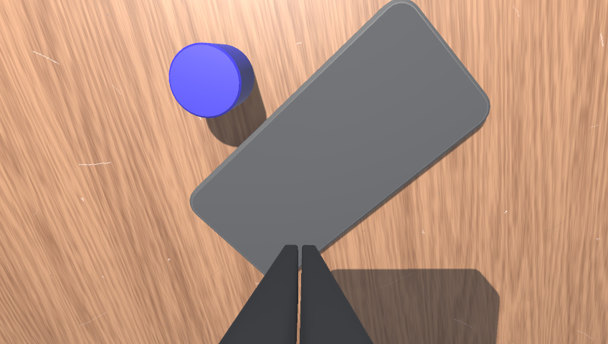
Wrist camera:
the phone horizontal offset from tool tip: 19 mm to the right
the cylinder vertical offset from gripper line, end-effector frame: 44 mm up
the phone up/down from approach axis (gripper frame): 15 mm up
